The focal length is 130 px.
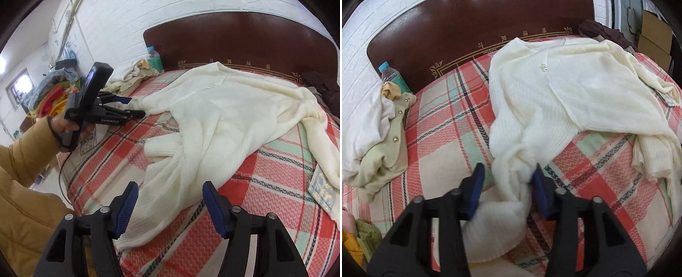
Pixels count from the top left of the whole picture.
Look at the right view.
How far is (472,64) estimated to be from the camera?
297mm

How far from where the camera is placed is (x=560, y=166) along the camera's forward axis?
0.120m

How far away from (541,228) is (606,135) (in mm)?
124

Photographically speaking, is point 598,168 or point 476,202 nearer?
point 476,202

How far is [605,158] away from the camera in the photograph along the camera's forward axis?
0.359ft

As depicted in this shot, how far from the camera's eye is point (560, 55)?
206 millimetres

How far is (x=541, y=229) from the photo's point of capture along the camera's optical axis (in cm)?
9.0

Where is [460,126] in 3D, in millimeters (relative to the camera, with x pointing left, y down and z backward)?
(67, -11, -178)

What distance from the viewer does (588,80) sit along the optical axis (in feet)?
0.555

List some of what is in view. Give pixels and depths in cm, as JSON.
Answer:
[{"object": "cream cardigan", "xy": [565, 89], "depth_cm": 16.4}, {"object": "plaid bedspread", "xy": [444, 127], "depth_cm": 18.6}]

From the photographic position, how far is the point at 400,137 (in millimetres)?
158

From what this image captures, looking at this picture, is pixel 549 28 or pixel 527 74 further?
pixel 549 28

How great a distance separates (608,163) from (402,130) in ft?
0.969

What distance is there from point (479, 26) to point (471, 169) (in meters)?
0.364

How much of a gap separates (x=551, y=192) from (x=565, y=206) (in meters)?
0.017

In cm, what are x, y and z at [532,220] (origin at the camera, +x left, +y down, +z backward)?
(-2.2, 7.6, -9.7)

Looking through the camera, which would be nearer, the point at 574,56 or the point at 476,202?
the point at 476,202

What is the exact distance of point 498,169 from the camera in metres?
0.108
